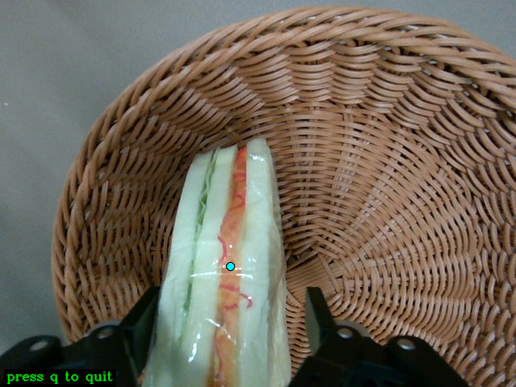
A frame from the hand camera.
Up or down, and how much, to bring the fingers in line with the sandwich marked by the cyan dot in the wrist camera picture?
up: 2.7 centimetres

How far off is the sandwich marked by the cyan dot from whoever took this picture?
13.5 centimetres

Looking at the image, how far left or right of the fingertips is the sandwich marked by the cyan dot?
left: 0.1 centimetres

